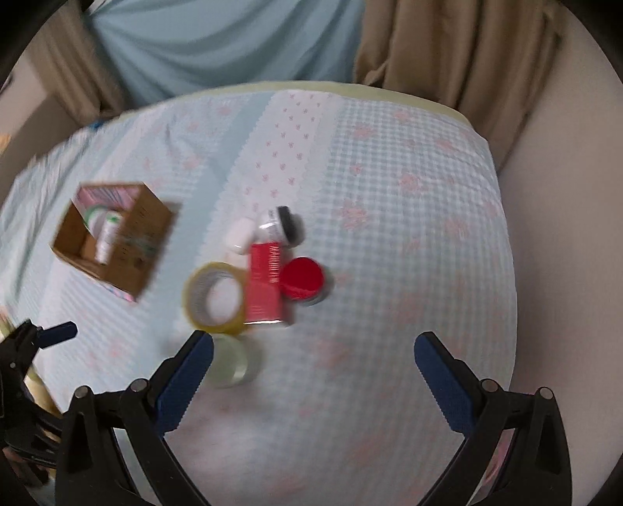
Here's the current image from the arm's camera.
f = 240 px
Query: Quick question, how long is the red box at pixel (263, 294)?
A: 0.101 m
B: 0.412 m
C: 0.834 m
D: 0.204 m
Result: A
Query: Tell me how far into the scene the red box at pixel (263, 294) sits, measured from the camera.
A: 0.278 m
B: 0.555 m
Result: A
